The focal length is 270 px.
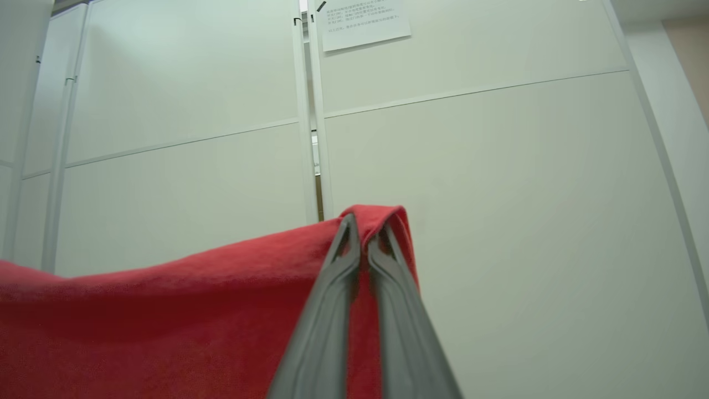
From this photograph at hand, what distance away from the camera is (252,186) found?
844 millimetres

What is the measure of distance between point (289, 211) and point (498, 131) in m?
0.660

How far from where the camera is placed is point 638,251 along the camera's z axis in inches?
27.11

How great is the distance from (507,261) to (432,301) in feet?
0.749

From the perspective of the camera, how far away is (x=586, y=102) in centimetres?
78.0

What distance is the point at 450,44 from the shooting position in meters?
0.865

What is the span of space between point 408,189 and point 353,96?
1.145ft

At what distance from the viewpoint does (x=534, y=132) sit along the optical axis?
784 millimetres

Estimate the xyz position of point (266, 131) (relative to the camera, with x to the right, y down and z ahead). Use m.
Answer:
(-0.278, -0.213, 0.871)

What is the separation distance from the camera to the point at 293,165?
2.748 feet

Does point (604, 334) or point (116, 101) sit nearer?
point (604, 334)

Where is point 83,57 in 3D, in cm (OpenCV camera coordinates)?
(-110.4, -57.8, 105.9)

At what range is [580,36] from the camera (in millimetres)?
809

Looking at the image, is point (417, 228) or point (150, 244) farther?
point (150, 244)

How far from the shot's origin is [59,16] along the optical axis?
3.700 feet

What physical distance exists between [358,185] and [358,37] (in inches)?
19.90

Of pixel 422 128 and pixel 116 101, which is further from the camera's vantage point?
pixel 116 101

